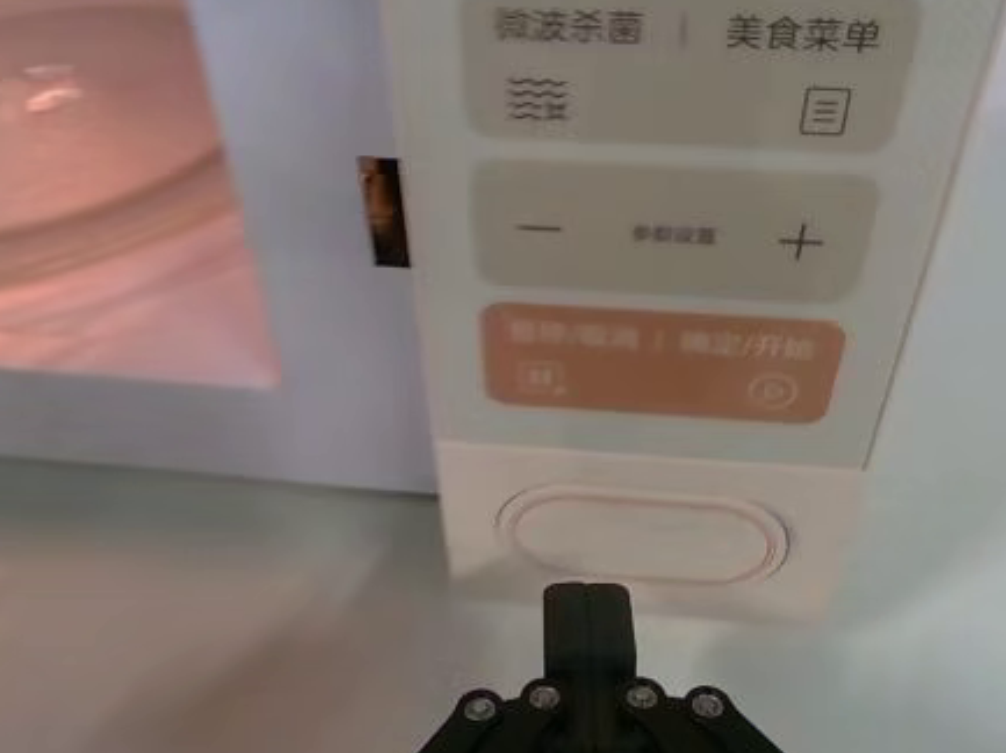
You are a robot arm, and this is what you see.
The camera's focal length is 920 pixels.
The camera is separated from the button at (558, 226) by 14 cm.
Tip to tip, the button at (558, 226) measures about 6 cm.
